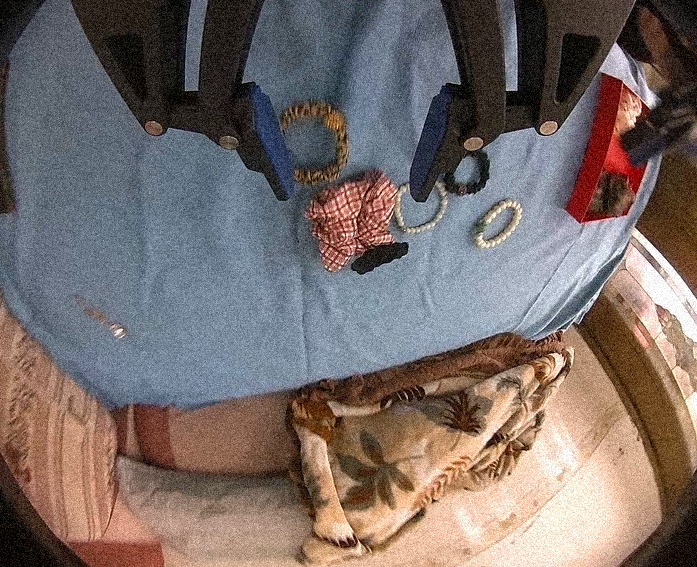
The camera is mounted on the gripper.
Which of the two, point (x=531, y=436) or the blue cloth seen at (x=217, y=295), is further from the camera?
Point (x=531, y=436).

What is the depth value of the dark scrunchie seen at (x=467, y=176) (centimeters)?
Approximately 24.0 cm.

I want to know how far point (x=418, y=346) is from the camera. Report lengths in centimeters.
Approximately 44.6 cm.

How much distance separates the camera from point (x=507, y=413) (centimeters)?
Approximately 45.0 cm.

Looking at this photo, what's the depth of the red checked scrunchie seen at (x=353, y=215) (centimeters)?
Approximately 20.6 cm.

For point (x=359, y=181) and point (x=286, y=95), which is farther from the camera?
Point (x=359, y=181).

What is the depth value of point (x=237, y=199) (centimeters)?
Approximately 19.4 cm.

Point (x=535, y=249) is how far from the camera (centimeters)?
Approximately 35.9 cm.

